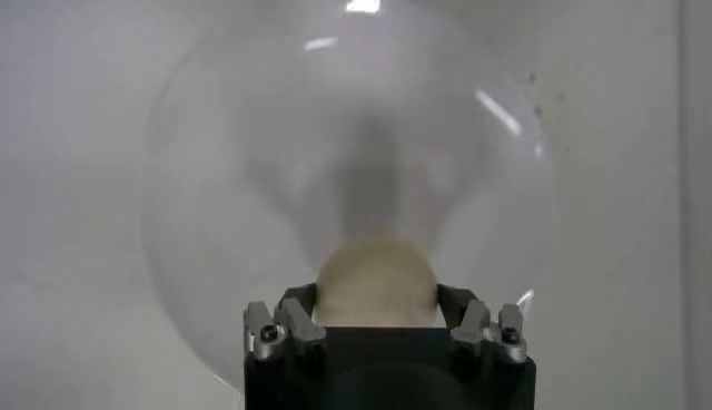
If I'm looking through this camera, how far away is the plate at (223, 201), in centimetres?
27.6cm
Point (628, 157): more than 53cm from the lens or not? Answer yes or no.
no
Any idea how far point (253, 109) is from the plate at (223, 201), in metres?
0.073m
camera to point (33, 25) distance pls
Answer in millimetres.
265mm
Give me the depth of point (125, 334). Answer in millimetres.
270mm
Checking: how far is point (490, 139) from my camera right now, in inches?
11.7in
